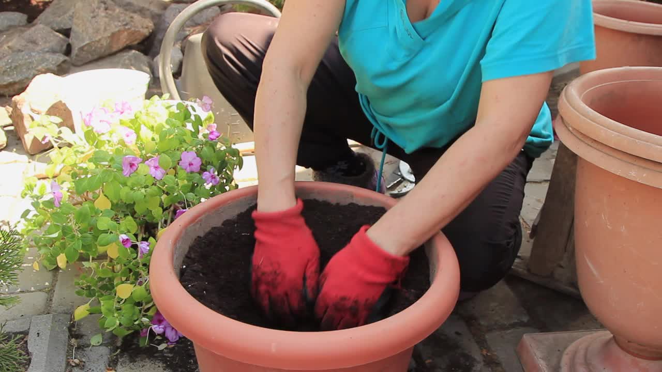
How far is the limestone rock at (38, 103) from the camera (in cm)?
244.3
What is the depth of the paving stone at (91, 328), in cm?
142.3
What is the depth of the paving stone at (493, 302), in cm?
157.3
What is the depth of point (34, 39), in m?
3.189
